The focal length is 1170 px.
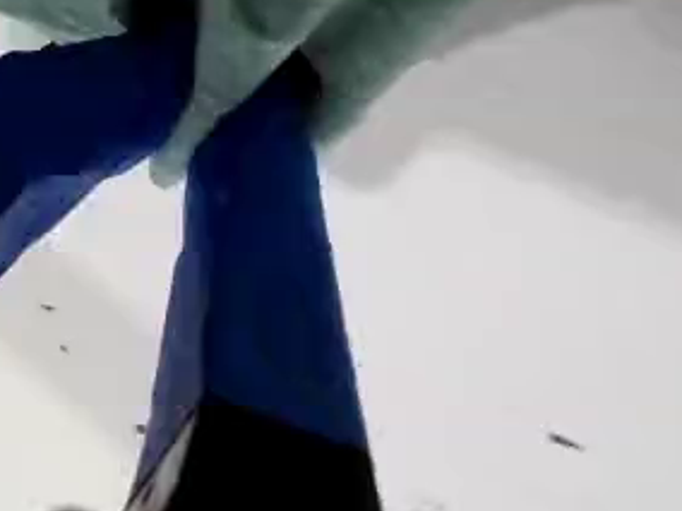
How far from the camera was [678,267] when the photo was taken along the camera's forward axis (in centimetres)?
13.1

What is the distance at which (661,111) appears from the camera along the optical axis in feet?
0.388

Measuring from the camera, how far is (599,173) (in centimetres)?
12.7

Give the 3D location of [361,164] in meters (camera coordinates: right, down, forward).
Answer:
(0.002, -0.011, 0.142)

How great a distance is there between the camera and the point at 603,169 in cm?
12.6

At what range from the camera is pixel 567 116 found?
0.406 ft

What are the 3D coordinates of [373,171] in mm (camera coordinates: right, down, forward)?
(4, -10, 142)

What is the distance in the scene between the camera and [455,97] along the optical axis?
129mm

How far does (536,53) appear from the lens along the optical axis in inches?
4.75

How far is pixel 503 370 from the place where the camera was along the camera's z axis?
15.7 cm

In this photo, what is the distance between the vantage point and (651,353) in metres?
0.143

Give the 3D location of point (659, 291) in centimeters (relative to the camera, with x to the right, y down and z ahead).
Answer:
(3.5, 0.4, 13.5)
